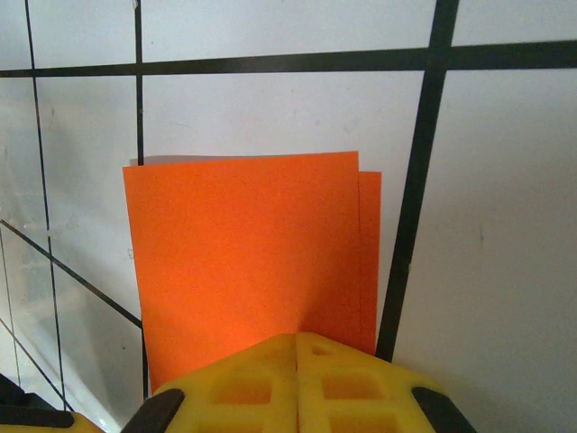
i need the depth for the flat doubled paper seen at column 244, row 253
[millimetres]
103 millimetres
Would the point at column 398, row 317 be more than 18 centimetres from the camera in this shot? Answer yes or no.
No
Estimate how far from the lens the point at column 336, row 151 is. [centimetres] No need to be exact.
8 centimetres
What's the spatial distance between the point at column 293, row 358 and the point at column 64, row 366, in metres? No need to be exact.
0.21 metres
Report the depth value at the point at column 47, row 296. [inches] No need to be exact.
9 inches
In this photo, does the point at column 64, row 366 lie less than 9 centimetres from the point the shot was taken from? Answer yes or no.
No
